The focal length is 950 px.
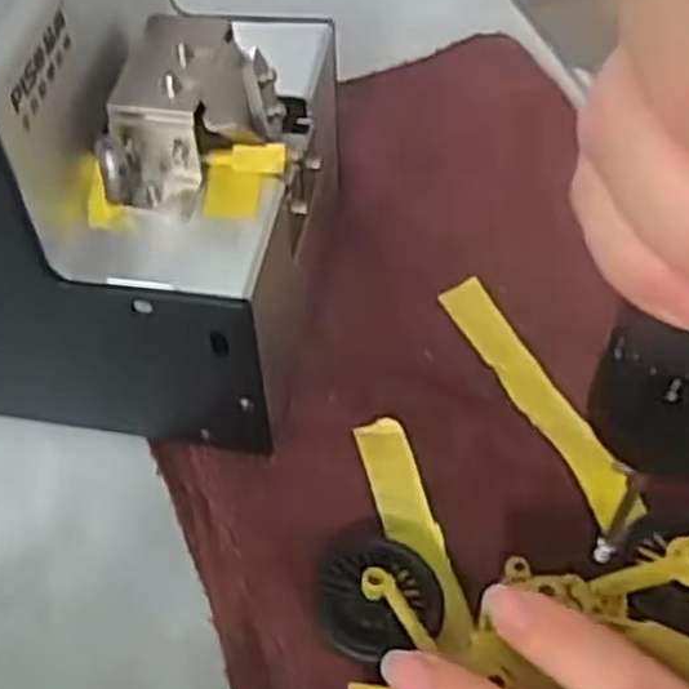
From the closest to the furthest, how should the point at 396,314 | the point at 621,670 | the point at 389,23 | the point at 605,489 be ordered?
the point at 621,670
the point at 605,489
the point at 396,314
the point at 389,23

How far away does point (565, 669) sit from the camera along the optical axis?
22.5 cm

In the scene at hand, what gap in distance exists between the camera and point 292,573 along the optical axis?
10.66 inches

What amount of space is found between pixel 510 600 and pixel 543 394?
3.83 inches

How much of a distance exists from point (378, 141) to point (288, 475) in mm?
164

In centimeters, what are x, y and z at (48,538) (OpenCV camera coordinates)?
(-9.5, 6.2, 29.3)

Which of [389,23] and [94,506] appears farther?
[389,23]

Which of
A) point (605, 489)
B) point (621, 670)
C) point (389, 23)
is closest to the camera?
point (621, 670)

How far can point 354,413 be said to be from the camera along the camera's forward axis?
1.020 ft

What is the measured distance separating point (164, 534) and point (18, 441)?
62 millimetres

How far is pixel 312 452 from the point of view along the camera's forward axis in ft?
0.991

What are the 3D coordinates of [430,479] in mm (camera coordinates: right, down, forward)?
(26, 42, 298)

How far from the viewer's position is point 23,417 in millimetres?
314

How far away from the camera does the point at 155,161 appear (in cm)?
27.4

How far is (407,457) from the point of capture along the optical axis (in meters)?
0.301

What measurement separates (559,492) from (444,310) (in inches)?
3.23

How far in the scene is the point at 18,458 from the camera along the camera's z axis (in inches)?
12.06

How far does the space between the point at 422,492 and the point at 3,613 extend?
135 mm

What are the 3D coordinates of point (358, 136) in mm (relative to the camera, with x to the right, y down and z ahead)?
(4, -85, 401)

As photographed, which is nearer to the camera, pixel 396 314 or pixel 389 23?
pixel 396 314

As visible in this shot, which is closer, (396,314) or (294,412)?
(294,412)

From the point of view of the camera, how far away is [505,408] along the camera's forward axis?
1.038 ft

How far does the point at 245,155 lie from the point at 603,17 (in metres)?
1.633
